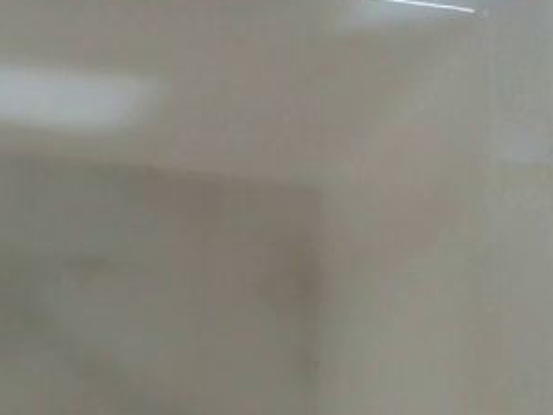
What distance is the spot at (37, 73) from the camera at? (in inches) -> 4.9 inches
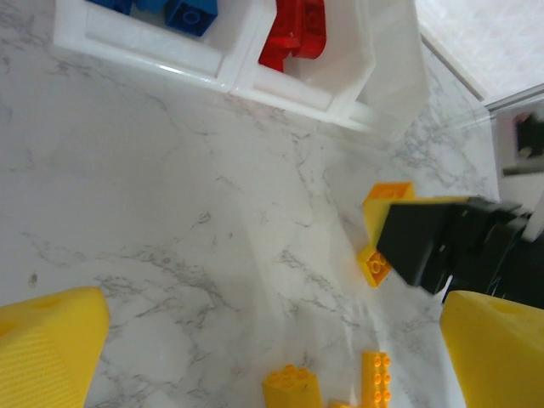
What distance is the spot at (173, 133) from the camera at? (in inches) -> 10.3 inches
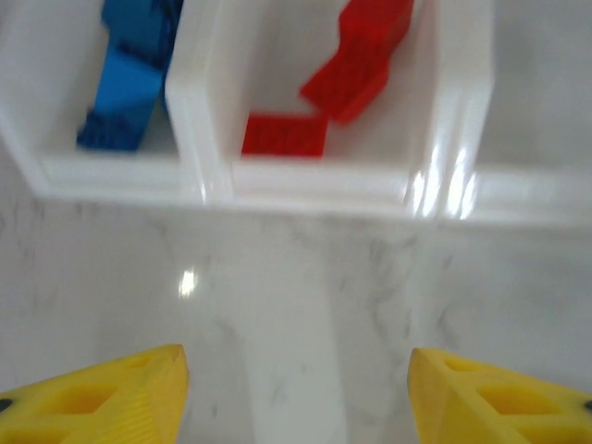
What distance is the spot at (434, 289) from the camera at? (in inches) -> 7.9 inches
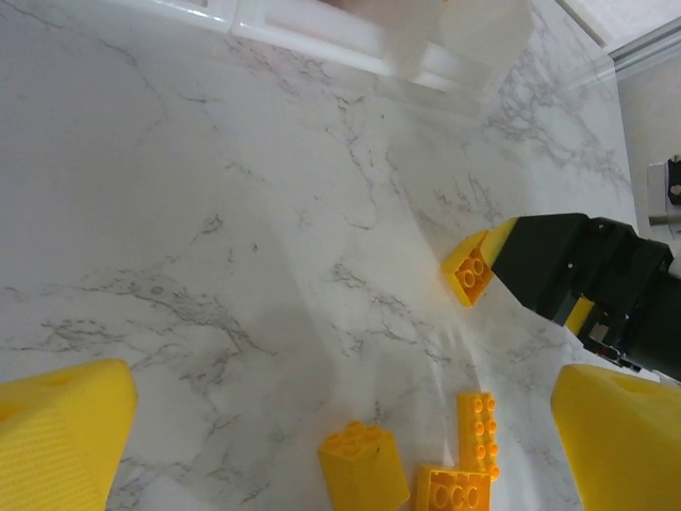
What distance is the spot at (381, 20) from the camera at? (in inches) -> 11.0 inches
